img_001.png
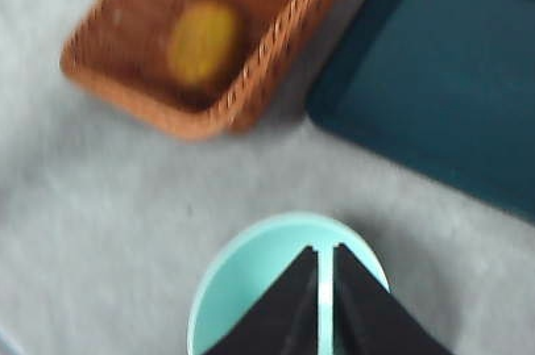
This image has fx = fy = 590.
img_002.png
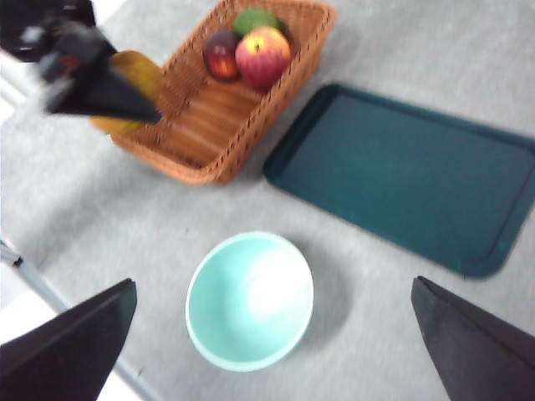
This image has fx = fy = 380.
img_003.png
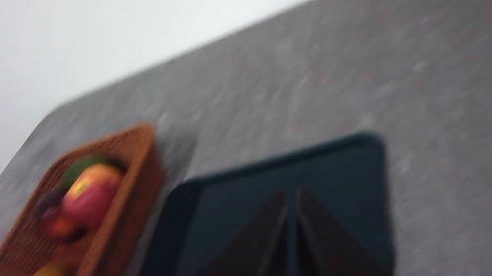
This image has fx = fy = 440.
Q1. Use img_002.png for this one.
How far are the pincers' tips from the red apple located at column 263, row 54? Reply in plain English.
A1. Around 386 mm, I'd say.

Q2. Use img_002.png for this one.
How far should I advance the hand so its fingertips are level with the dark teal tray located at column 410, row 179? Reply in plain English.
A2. 271 mm forward.

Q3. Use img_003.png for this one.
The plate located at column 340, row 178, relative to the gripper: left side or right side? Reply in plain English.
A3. Right.

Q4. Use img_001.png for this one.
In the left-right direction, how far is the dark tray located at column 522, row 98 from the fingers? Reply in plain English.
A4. For the dark tray located at column 522, row 98: 130 mm right.

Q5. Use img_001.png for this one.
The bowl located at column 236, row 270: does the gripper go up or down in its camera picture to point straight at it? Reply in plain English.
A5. Shift down.

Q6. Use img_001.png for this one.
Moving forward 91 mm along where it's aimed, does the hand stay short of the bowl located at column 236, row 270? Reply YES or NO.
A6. YES

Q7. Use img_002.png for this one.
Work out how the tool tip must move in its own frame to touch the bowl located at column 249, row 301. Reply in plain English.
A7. 26 mm left, 168 mm down and 221 mm forward in the hand's frame.

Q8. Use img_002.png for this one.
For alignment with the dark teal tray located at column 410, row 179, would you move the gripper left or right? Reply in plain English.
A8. That's right.

